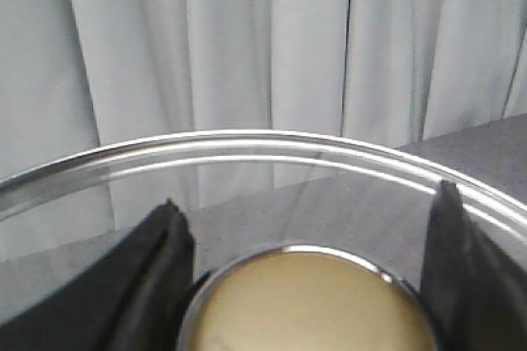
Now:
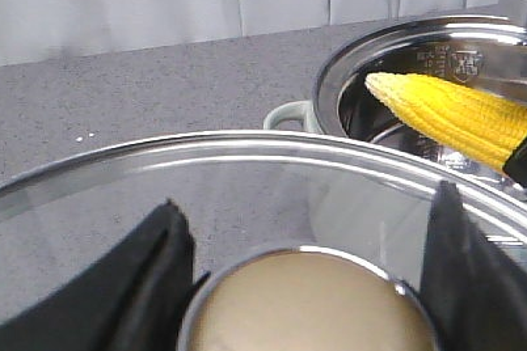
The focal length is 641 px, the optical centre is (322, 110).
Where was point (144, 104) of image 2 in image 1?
out of view
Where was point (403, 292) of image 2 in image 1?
moved
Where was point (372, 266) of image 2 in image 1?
moved
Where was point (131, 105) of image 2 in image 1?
out of view
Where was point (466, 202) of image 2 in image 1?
moved
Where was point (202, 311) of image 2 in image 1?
moved
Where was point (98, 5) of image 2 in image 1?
out of view
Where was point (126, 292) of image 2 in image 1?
on the gripper
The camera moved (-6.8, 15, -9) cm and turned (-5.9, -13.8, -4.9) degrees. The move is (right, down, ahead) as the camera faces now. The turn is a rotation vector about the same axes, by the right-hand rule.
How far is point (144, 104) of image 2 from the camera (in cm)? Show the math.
Same point in image 1: out of view, so can't triangulate
Estimated depth ≈ 69.6 cm
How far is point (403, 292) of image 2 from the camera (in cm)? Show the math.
Same point in image 1: it moved, so can't triangulate
Estimated depth ≈ 10.3 cm
